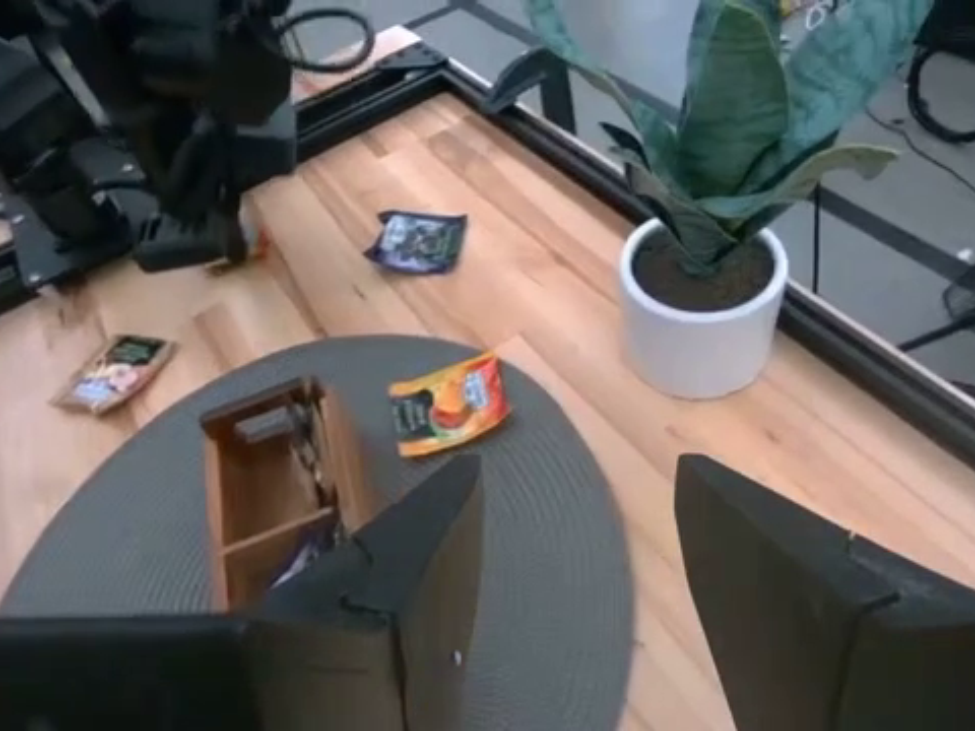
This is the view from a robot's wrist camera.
With y measured upward from the image's bottom edge, is the y of the orange-yellow tea sachet near [451, 405] greater than the y of the potted plant?
1: yes
2: no
=> 2
In the picture, is moving to the potted plant from the centre a move towards or away from the right edge?
1: towards
2: away from
=> 1
Is it wrong to say that the orange-yellow tea sachet near [451, 405] sits left of the potted plant from the camera's point of view?
1: no
2: yes
=> 1
If depth keying removed only the more distant of the dark sachet near [419, 242] and the potted plant, would the potted plant stay in the picture?
1: no
2: yes
=> 2
Suppose a radar at the camera lens pinged once. Would the echo off the dark sachet near [419, 242] arrive after the echo off the potted plant?
1: yes
2: no
=> 1
